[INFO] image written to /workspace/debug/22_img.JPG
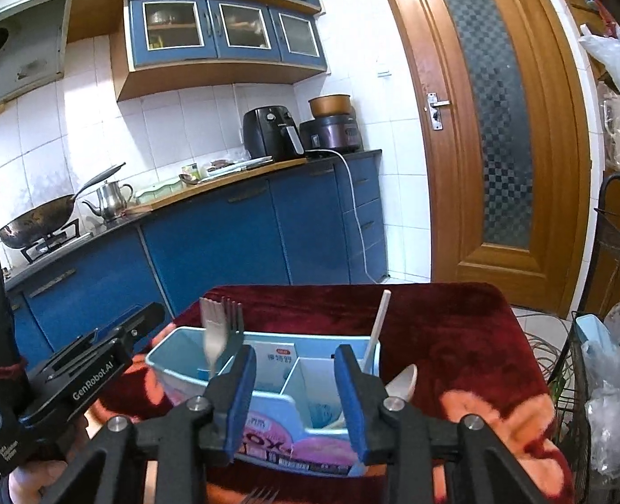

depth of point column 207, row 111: 1.208 m
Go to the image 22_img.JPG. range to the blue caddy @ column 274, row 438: 0.167 m
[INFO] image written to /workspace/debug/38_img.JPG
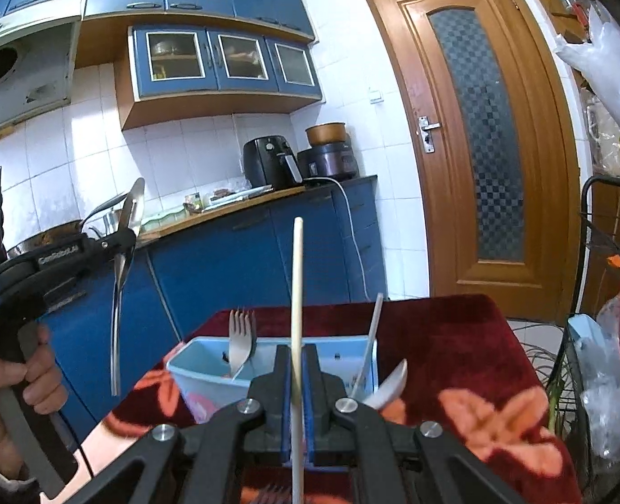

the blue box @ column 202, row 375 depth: 0.201 m
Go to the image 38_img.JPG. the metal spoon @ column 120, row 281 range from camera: 0.201 m
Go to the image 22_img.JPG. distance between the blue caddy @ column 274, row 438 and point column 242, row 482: 0.076 m
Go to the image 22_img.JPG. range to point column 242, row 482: 0.175 m
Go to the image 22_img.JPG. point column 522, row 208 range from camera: 0.981 m
